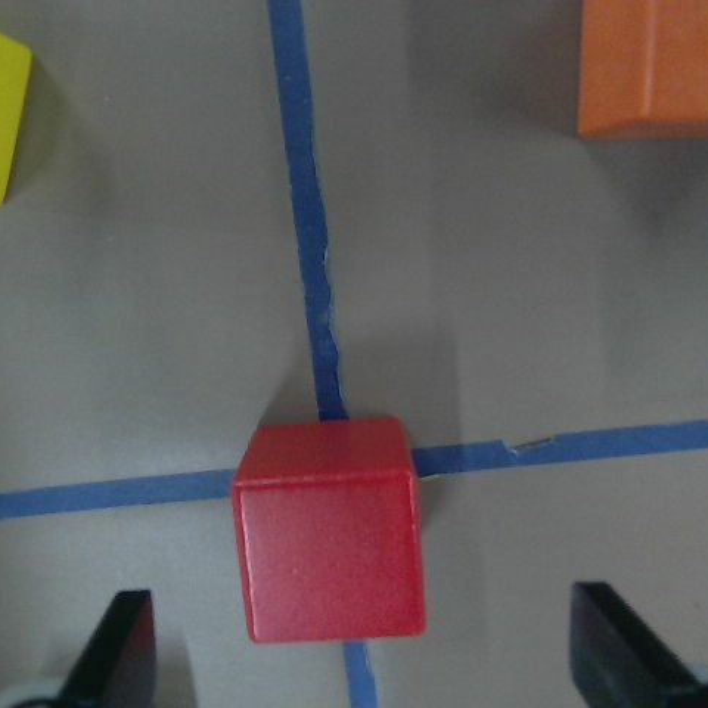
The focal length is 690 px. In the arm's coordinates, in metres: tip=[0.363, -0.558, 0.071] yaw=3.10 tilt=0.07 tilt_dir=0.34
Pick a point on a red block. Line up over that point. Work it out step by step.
Red block: pixel (325, 493)
Where the gripper would land: (357, 559)
Error right in the image ≈ -0.008 m
Error up in the image ≈ 0.019 m
Image right, in the arm's axes = (cos(yaw), sin(yaw)) = (cos(3.10), sin(3.10)) = (-0.999, 0.042)
Image up, in the arm's axes = (-sin(yaw), cos(yaw)) = (-0.042, -0.999)
Move = error right · image right + error up · image up = -0.008 · (-0.999, 0.042) + 0.019 · (-0.042, -0.999) = (0.007, -0.019) m
Target = tip + move = (0.363, -0.558) + (0.007, -0.019) = (0.370, -0.577) m
Length of the move = √(0.007² + (-0.019)²) = 0.02025 m
Lined up before the move (within 0.02 m)? 0.02025 ≥ 0.02, so no
